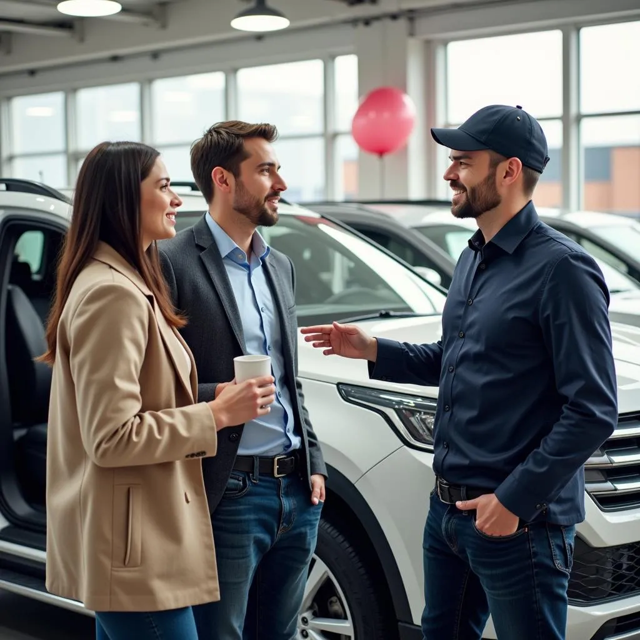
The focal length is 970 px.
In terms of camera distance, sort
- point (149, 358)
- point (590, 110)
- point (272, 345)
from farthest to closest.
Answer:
point (590, 110) > point (272, 345) > point (149, 358)

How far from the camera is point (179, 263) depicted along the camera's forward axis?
2115 millimetres

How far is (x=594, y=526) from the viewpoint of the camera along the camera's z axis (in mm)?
2371

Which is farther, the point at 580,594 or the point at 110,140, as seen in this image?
the point at 580,594

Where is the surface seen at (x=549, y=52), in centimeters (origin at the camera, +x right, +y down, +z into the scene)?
(254, -297, 1070)

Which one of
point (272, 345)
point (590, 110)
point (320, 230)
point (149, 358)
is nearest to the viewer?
point (149, 358)

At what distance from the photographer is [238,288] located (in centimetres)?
220

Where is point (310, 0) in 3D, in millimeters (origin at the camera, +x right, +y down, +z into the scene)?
(-108, -3799, 11508)

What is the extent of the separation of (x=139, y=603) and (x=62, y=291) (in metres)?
0.58

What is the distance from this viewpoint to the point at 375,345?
2.34 meters

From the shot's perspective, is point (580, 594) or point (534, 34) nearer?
point (580, 594)

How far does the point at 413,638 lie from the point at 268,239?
80.5 inches

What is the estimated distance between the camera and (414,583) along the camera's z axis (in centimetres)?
247

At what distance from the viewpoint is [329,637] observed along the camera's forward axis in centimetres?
271

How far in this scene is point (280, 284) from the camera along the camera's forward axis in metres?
2.28

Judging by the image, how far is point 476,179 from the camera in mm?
2029

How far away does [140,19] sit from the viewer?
12.9 metres

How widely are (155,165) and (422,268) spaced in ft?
10.6

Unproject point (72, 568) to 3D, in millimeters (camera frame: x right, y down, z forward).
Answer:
(-449, 451, 1754)

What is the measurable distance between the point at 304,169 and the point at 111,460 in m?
11.8

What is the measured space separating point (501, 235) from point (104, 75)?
13.5 meters

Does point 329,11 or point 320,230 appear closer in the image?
point 320,230

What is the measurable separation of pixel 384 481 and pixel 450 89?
382 inches
